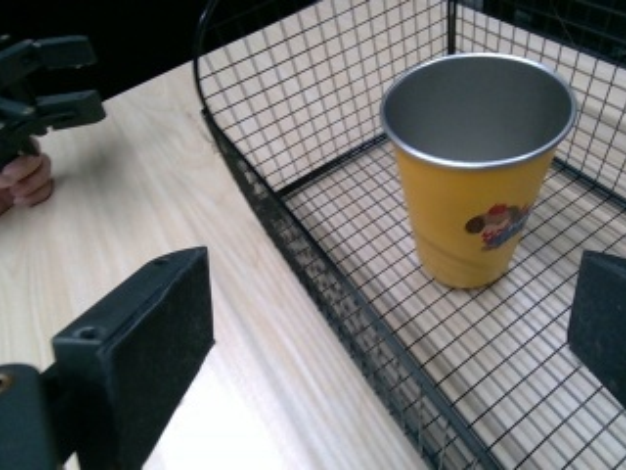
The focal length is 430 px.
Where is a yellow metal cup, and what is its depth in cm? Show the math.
Pixel: (478, 108)
Edge pixels: (417, 245), (504, 54)
Apparent size = √((504 - 417)² + (245 - 54)²) = 210 px
Actual size ≈ 11.0 cm
Depth = focal length × actual size / apparent size = 430 × 11.0 / 210 = 22.5 cm
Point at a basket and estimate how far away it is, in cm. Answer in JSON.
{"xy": [499, 404], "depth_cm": 22.1}
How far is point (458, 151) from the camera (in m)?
0.26
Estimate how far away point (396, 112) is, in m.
0.22
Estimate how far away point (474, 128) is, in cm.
25.0
